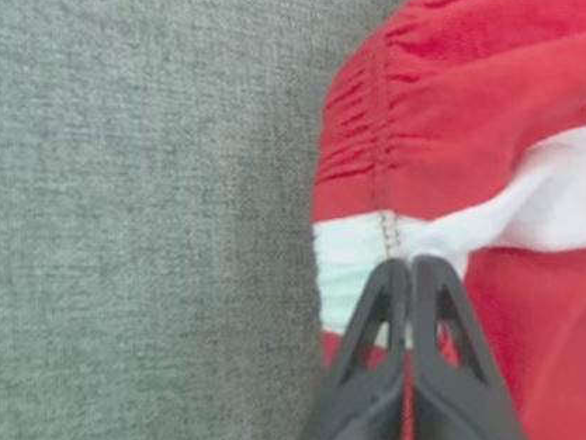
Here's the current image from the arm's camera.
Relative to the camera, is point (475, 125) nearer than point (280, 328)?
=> Yes.
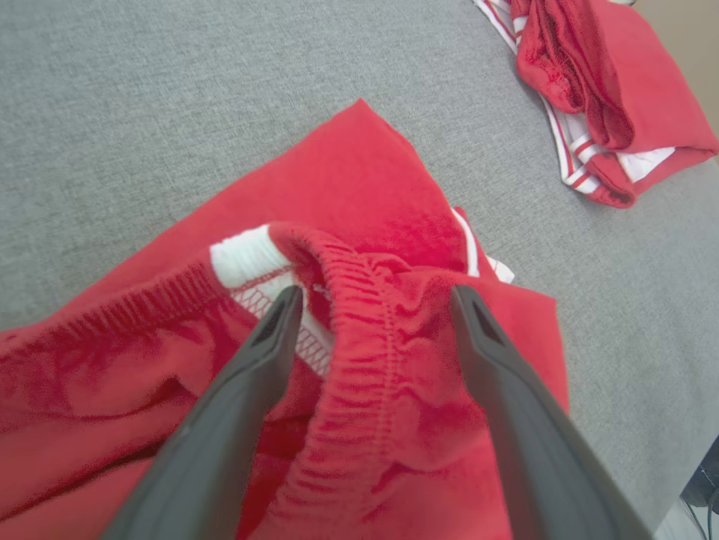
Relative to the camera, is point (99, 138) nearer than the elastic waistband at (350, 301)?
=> No.
